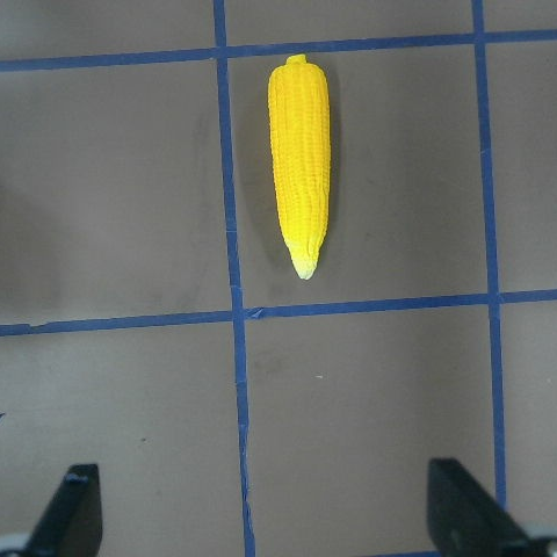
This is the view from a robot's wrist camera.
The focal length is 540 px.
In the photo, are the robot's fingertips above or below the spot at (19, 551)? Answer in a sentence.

The robot's fingertips appear above the spot at (19, 551) in the photo.

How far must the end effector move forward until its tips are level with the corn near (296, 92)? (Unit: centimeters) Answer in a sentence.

The forward offset of the corn near (296, 92) from the gripper's fingertips along the gripper's axis is 30.4 cm.

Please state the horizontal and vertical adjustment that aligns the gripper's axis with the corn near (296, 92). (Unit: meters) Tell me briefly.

Move 0.048 m to the right and 0.182 m up.

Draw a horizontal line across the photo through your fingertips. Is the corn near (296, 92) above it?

Yes.

